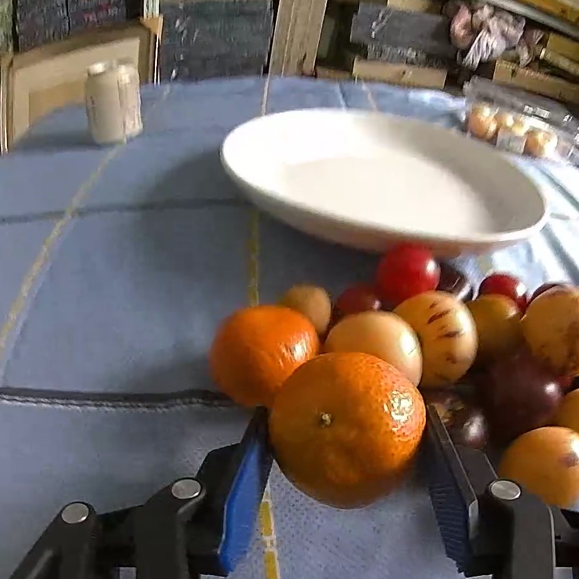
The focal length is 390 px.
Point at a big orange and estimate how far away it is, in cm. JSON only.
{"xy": [346, 418], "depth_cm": 9.7}
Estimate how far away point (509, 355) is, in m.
0.167
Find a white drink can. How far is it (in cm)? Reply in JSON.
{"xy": [112, 100], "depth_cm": 30.1}
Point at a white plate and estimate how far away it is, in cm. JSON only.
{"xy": [361, 179], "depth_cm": 31.2}
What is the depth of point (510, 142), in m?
0.454
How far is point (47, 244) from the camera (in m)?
0.215
